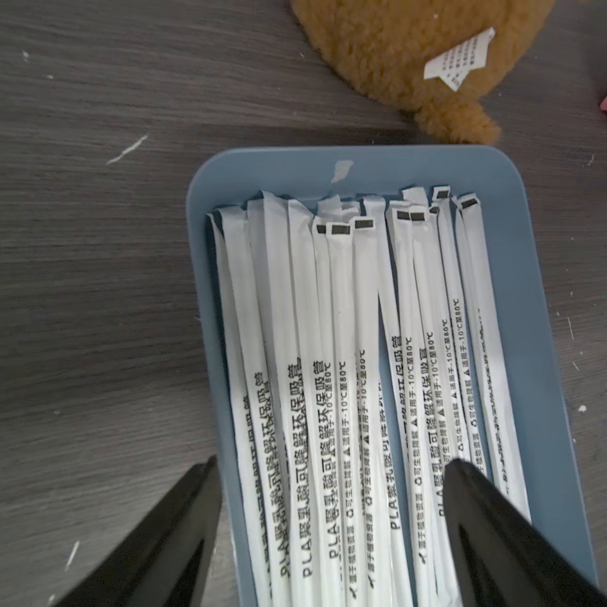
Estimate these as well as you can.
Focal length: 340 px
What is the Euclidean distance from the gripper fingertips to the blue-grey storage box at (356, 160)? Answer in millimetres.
139

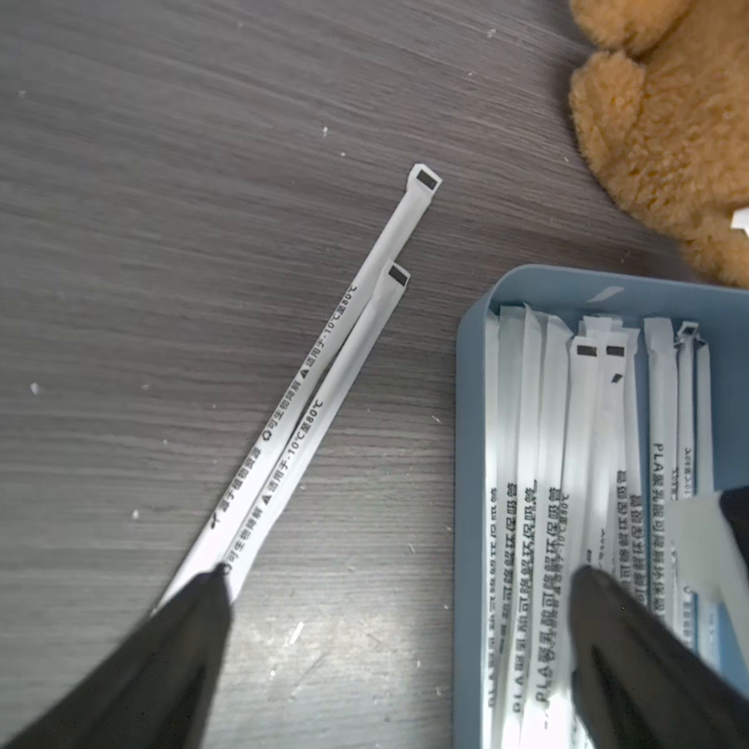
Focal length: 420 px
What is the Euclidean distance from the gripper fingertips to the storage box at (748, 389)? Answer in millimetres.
246

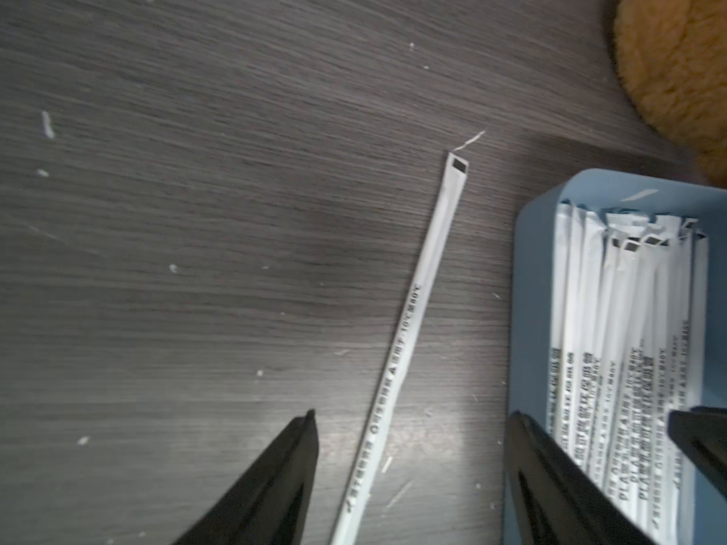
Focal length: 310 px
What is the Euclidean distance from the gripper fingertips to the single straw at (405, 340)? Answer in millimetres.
70

